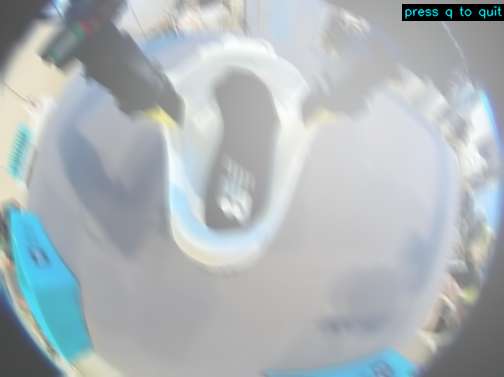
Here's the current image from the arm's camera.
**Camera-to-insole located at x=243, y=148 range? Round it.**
It's about 16 cm away.

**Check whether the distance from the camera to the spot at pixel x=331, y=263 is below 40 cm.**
yep

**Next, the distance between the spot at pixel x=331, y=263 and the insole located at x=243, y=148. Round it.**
~18 cm

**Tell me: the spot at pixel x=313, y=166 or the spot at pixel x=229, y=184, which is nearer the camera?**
The spot at pixel x=229, y=184 is closer to the camera.

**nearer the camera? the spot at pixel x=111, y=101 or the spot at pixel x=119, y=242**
Going with the spot at pixel x=119, y=242.

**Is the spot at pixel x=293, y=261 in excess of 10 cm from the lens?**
yep

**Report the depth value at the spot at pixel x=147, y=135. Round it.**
Estimated at 22 cm.

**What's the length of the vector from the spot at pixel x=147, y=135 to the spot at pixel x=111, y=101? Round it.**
They're about 17 cm apart.

